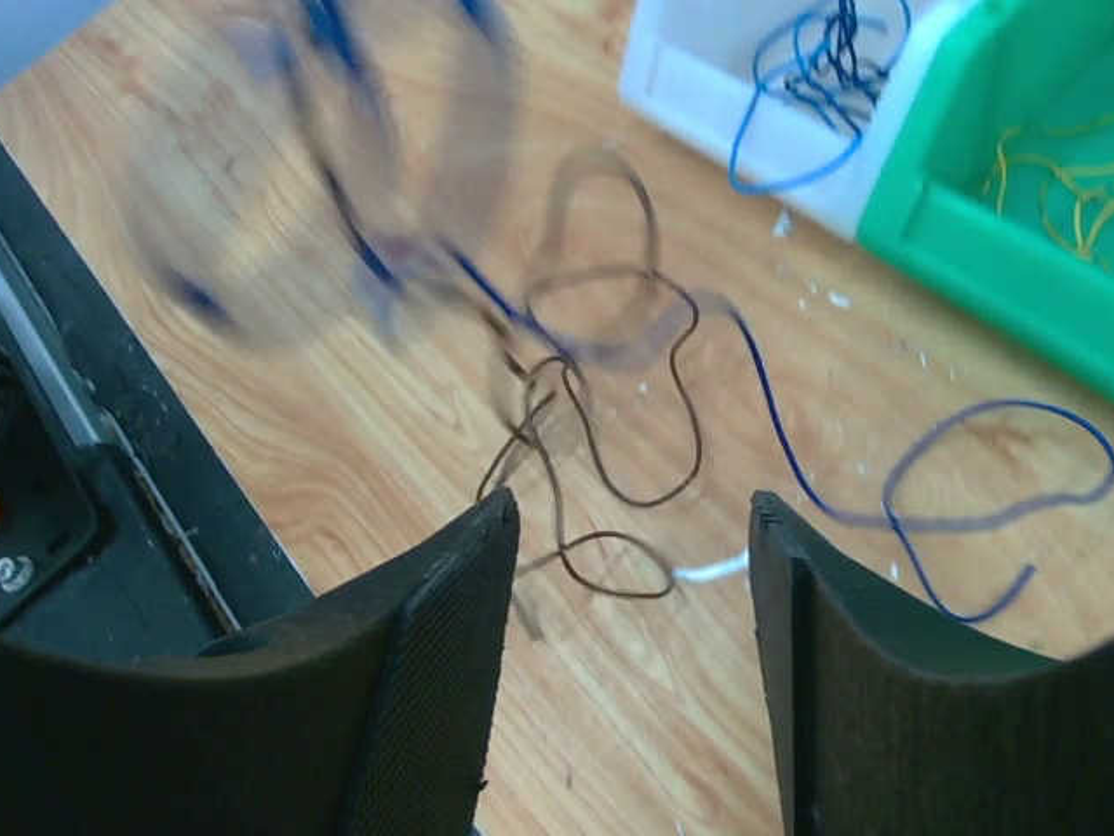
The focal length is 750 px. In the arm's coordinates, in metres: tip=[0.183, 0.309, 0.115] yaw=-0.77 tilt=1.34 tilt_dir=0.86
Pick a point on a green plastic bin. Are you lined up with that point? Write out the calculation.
Green plastic bin: pixel (1043, 61)
Going straight down, the gripper lands at: (717, 617)
Error right in the image ≈ 0.123 m
Error up in the image ≈ 0.171 m
Image right, in the arm's axes = (cos(yaw), sin(yaw)) = (cos(-0.77), sin(-0.77)) = (0.718, -0.696)
Image up, in the arm's axes = (-sin(yaw), cos(yaw)) = (0.696, 0.718)
Move = error right * image right + error up * image up = 0.123 * (0.718, -0.696) + 0.171 * (0.696, 0.718) = (0.207, 0.037) m
Target = tip + move = (0.183, 0.309) + (0.207, 0.037) = (0.390, 0.346) m
Length of the move = sqrt(0.207^2 + 0.037^2) = 0.210 m
Lined up (within 0.02 m)? 0.210 >= 0.02, so no
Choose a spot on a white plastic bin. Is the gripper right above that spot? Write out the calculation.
White plastic bin: pixel (695, 35)
Going straight down, the gripper lands at: (717, 617)
Error right in the image ≈ 0.003 m
Error up in the image ≈ 0.224 m
Image right, in the arm's axes = (cos(yaw), sin(yaw)) = (cos(-0.77), sin(-0.77)) = (0.718, -0.696)
Image up, in the arm's axes = (-sin(yaw), cos(yaw)) = (0.696, 0.718)
Move = error right * image right + error up * image up = 0.003 * (0.718, -0.696) + 0.224 * (0.696, 0.718) = (0.158, 0.159) m
Target = tip + move = (0.183, 0.309) + (0.158, 0.159) = (0.341, 0.468) m
Length of the move = sqrt(0.158^2 + 0.159^2) = 0.224 m
Lined up (within 0.02 m)? 0.224 >= 0.02, so no
